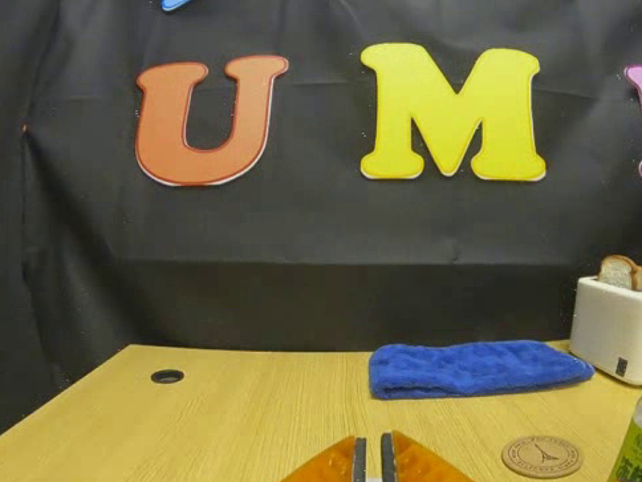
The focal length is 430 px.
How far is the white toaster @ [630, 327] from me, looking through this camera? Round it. 18 in
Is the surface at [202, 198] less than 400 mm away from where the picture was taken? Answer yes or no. no
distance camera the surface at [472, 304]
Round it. 26 in
